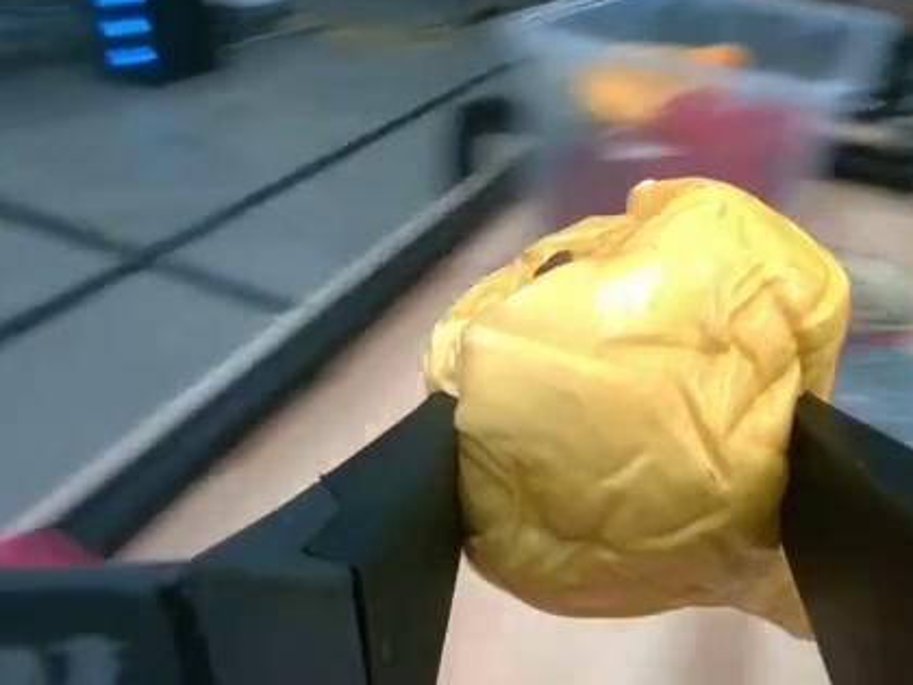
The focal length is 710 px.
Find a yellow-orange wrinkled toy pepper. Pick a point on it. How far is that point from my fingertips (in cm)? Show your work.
Where the fingertips would meet: at (626, 422), depth: about 11.0 cm
Yellow-orange wrinkled toy pepper: at (631, 351), depth: about 8.7 cm
Ahead = object depth - fingertip depth = 8.7 - 11.0 = -2.3 cm
Right of the fingertips: about -0.1 cm
Down from the fingertips: about -1.3 cm
Total distance = sqrt(ahead^2 + right^2 + down^2) = sqrt((-2.3)^2 + (-0.1)^2 + (-1.3)^2) = 2.6 cm
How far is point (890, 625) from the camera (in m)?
0.074
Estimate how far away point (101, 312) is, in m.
1.735
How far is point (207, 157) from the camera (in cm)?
258.9
